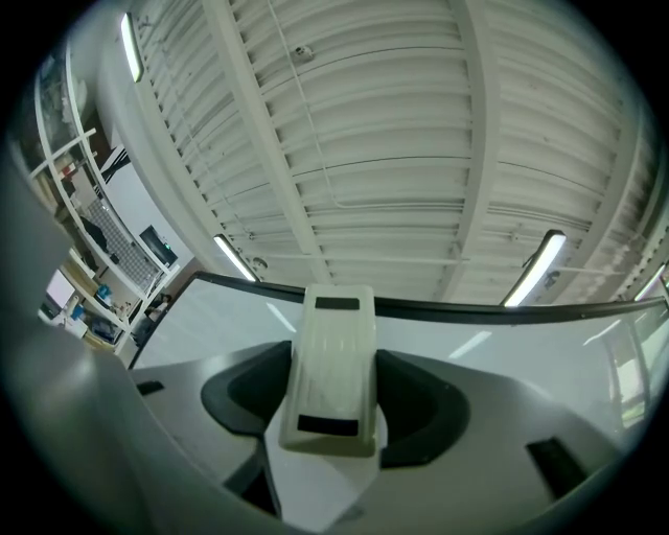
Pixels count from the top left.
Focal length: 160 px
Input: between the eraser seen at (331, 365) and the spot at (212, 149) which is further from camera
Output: The spot at (212, 149) sits farther back.
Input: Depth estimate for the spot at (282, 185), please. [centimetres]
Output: It's roughly 125.4 centimetres from the lens.
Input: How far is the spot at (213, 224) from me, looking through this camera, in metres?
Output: 2.116 metres or so.
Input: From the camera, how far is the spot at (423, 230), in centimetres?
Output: It's 130.6 centimetres away.
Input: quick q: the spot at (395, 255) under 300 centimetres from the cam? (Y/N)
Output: Y.
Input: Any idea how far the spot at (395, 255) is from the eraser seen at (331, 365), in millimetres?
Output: Roughly 1686 millimetres in a straight line.
